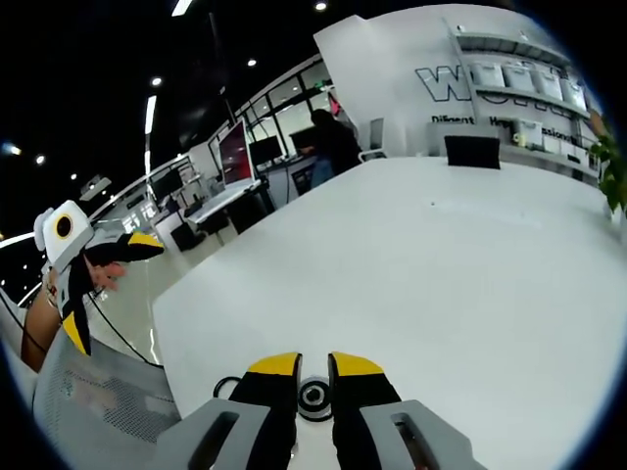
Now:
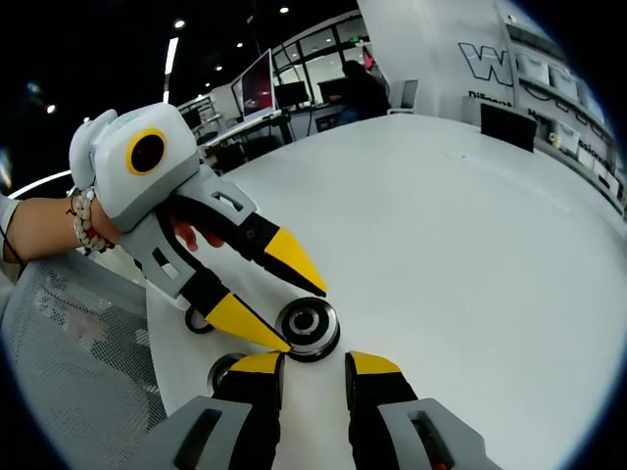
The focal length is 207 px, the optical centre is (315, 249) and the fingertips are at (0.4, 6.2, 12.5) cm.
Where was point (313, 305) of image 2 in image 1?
[318, 384]
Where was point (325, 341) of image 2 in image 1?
[325, 407]
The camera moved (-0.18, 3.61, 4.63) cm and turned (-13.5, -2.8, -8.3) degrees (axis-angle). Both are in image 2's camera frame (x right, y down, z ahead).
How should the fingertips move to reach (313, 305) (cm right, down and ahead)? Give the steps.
Match in image 1: (318, 384)
Lens distortion: too large to triangulate
Depth by eye ≈ 13.3 cm
Right of the camera = (x − centre x) × depth ÷ focal length = (313 − 315) × 13.3 ÷ 207 = -0.1 cm
Down from the camera = (y − centre y) × depth ÷ focal length = (305 − 249) × 13.3 ÷ 207 = 3.6 cm
Offset = (right, down, depth) − fingertips = (-0.1, 3.6, 13.3) − (0.4, 6.2, 12.5) = (-0.5, -2.6, 0.8) cm
Would closing now pinch that exact spot? no
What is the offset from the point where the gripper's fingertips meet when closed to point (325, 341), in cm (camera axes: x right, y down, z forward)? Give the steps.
Match in image 1: (325, 407)
Lens distortion: too large to triangulate
Depth by eye ≈ 11.5 cm
Right of the camera ≈ 0.6 cm
Down from the camera ≈ 5.4 cm
Offset = (right, down, depth) − fingertips = (0.6, 5.4, 11.5) − (0.4, 6.2, 12.5) = (0.2, -0.8, -1.0) cm
Would closing now pinch that exact spot? yes
